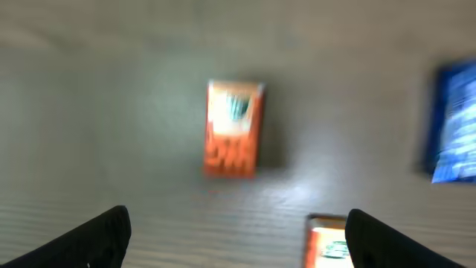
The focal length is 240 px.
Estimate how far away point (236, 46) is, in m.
0.172
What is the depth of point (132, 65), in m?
0.176
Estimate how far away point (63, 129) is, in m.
0.184
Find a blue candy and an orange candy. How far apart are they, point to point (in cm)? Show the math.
Blue candy: at (454, 123), depth ≈ 15.0 cm
Orange candy: at (237, 126), depth ≈ 16.6 cm
Offset in the image plane ≈ 13.5 cm
Depth offset = 16.6 − 15.0 = 1.6 cm
Distance = √(offset in the image plane² + depth offset²) = √(13.5² + 1.6²) = 13.6 cm
